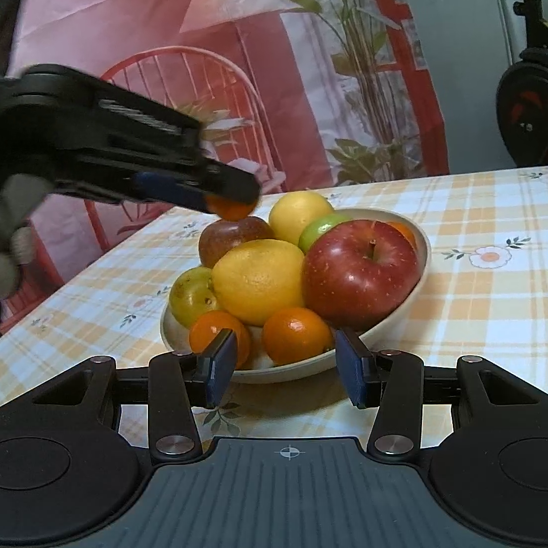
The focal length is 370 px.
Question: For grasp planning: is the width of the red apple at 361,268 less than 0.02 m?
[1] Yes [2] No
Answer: [2]

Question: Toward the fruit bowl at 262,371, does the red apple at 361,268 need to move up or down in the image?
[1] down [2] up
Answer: [1]

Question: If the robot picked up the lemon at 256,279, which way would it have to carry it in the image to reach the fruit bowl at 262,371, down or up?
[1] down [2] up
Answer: [1]

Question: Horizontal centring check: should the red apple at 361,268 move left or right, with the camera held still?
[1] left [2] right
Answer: [1]

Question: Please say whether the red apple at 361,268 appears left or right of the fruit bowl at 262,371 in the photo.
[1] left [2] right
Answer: [2]

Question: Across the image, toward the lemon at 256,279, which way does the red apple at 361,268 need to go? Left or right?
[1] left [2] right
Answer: [1]

